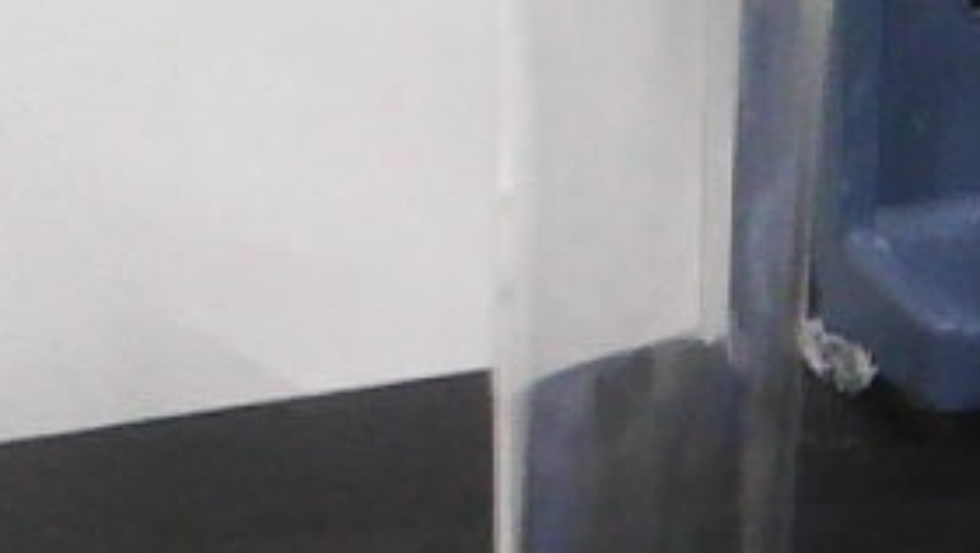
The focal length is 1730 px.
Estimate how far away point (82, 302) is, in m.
0.608
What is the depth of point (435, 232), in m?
0.633
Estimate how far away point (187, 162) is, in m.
0.598
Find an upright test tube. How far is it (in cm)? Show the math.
Location: (645, 264)
Opposite edges: (495, 477), (792, 477)
Size in pixels = 792 - 495 = 297 px
Physical size ≈ 1.7 cm
Distance from the camera = focal length * physical size / size in pixels = 1730 * 1.7 / 297 = 9.9 cm
